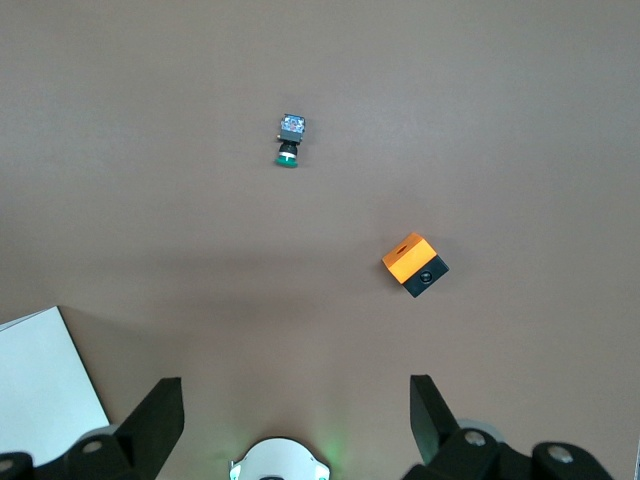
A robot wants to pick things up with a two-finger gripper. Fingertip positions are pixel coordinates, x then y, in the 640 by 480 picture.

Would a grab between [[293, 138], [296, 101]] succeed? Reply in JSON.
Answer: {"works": false, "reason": "finger_hits_object"}

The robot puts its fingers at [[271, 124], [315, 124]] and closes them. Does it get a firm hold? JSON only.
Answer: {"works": true}

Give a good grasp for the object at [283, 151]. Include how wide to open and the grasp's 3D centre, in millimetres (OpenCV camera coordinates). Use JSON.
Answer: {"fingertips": [[273, 136], [307, 144]], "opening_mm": 56, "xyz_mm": [-52, -165, 633]}

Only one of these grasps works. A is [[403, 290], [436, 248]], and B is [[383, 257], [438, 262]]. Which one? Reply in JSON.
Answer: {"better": "A", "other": "finger_hits_object"}

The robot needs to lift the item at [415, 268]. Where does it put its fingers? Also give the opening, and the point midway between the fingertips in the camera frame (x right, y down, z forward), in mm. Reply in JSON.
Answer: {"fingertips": [[393, 282], [436, 246]], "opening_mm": 90, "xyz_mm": [150, 37, 625]}

